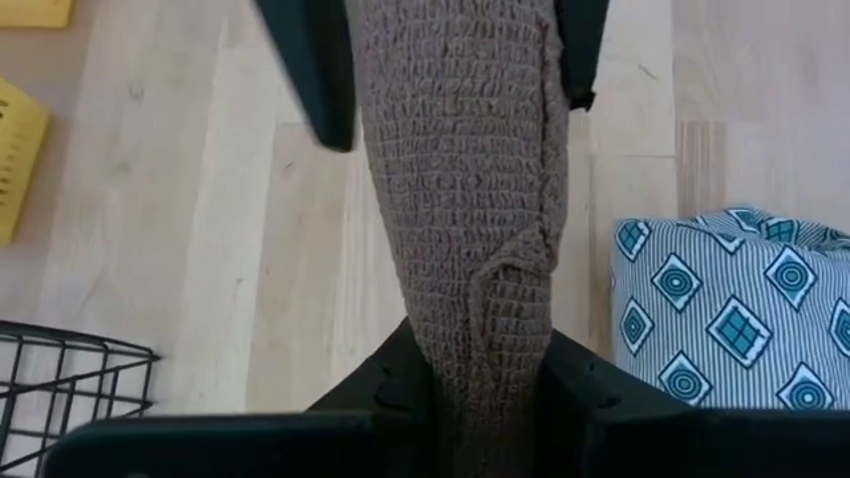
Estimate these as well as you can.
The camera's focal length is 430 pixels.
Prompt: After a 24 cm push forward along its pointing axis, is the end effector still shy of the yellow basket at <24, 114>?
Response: nope

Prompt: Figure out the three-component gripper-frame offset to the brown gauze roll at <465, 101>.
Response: left 0.4 cm, up 5.3 cm, back 2.4 cm

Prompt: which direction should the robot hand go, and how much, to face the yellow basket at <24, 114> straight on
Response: left 26.3 cm, up 4.0 cm

